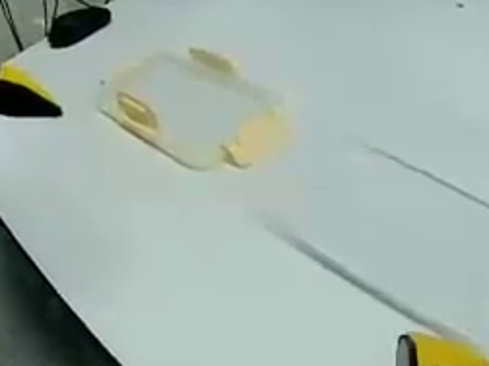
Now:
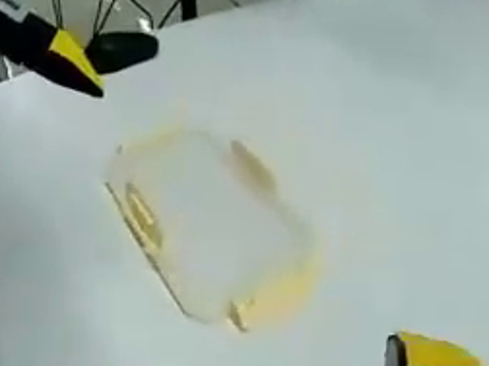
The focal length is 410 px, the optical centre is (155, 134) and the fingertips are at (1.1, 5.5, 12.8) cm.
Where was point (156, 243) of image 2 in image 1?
[152, 126]
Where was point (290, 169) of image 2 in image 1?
[244, 61]
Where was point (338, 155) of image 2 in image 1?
[282, 44]
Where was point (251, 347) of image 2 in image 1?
[250, 176]
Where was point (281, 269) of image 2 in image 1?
[255, 118]
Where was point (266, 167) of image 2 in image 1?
[224, 58]
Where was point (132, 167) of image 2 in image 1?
[119, 86]
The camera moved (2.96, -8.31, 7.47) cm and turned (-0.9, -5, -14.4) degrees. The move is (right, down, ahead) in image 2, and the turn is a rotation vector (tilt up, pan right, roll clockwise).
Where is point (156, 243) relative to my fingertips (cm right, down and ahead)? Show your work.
Match in image 1: (152, 126)
Lens distortion: small
Without the rotation = (152, 126) rotated by (0.9, 5, 14.4) degrees = (190, 124)
Parallax in y = 124 - 243 = -119 px
Pixels from centre = 124 - 134 = -10 px
Depth = (focal length · move down - pixels from centre · move ahead) / parallax = (410 · (-8.31) - (-10) · 7.47) / (-119) = (-3407.1 - (-74.7)) / (-119) = -3332.4 / (-119) = 28.0 cm
Right of the camera ≈ 0.1 cm
Down from the camera ≈ 7.7 cm
Offset = (right, down, depth) - fingertips = (0.1, 7.7, 28.0) - (1.1, 5.5, 12.8) = (-1.0, 2.2, 15.2) cm
Is that point where the fingertips would close? no
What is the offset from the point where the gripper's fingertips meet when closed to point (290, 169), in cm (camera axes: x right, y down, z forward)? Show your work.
Match in image 1: (244, 61)
Lens distortion: small
Without the rotation = (244, 61) rotated by (0.9, 5, 14.4) degrees = (299, 82)
Parallax in y = 82 - 169 = -87 px
Pixels from centre = 82 - 134 = -52 px
Depth = (focal length · move down - pixels from centre · move ahead) / parallax = (410 · (-8.31) - (-52) · 7.47) / (-87) = (-3407.1 - (-388.44)) / (-87) = -3018.66 / (-87) = 34.7 cm
Right of the camera ≈ 11.9 cm
Down from the camera ≈ 3.1 cm
Offset = (right, down, depth) - fingertips = (11.9, 3.1, 34.7) - (1.1, 5.5, 12.8) = (10.8, -2.4, 21.9) cm
Is that point where the fingertips would close? no
